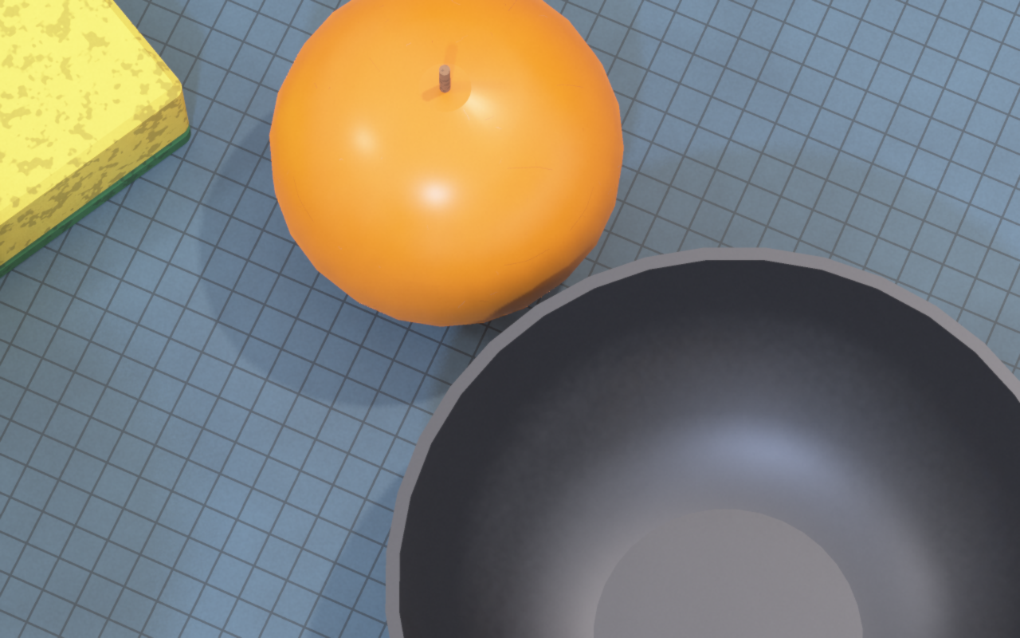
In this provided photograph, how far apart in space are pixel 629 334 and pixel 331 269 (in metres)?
0.070

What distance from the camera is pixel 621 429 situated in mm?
886

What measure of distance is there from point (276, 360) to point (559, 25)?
0.355 ft

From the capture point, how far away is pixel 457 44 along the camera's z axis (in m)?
0.852

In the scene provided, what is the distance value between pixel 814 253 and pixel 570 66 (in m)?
0.091

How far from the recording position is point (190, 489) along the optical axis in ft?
2.938

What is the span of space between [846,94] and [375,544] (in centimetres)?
16.0

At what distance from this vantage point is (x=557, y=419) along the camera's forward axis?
0.877 m

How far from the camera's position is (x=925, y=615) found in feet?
2.881

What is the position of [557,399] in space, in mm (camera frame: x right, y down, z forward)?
(11, 19, 874)

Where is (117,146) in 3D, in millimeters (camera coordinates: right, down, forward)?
(-92, -40, 894)

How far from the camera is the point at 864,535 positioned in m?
0.887

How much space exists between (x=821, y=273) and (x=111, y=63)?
17.5 cm

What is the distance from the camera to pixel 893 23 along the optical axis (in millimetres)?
935

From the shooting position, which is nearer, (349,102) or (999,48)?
(349,102)

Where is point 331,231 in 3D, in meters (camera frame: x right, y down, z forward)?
(-0.040, -0.020, 0.858)

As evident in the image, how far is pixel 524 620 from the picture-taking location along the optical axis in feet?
2.874

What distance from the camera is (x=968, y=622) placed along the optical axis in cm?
87.0

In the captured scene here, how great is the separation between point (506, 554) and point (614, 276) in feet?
0.232

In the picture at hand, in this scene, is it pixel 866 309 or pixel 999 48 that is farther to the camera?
pixel 999 48
